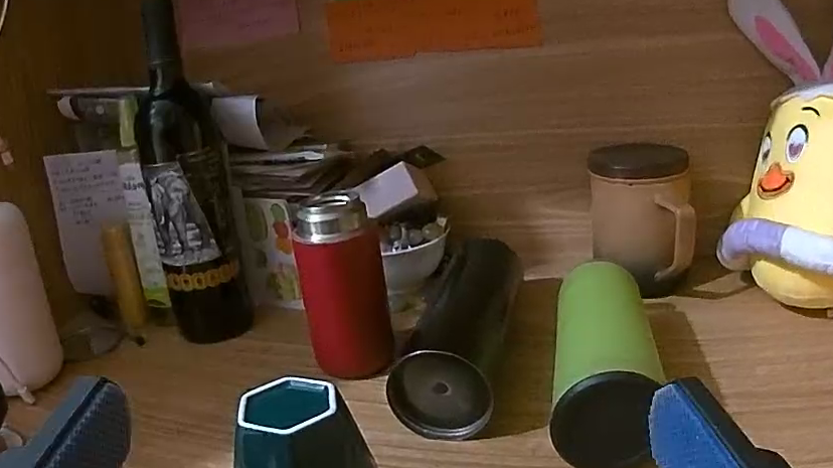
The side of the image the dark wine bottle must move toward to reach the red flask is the right.
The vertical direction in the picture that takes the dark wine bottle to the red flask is down.
